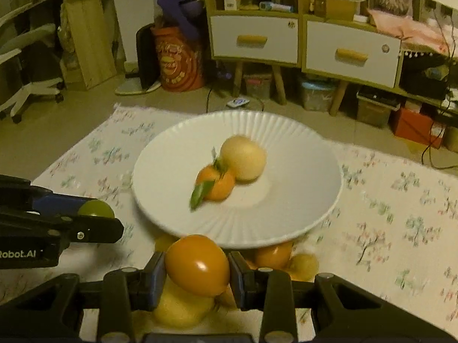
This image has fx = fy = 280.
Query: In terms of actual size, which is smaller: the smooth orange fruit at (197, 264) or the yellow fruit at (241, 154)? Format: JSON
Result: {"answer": "smooth orange fruit"}
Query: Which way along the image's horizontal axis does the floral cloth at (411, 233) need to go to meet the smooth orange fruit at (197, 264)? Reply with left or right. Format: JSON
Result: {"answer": "left"}
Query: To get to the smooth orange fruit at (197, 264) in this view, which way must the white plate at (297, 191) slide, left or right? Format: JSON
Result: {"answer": "left"}
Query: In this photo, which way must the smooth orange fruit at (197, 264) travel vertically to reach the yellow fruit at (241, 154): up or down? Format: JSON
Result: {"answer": "up"}
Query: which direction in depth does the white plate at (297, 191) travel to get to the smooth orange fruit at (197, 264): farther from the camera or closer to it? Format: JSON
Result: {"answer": "closer"}
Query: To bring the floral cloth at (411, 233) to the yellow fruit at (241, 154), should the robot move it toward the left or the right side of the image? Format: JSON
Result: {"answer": "left"}
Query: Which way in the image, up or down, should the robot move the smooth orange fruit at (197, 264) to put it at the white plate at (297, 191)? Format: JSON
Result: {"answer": "up"}
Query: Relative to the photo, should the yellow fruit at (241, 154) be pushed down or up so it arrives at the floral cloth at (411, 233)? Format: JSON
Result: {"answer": "down"}
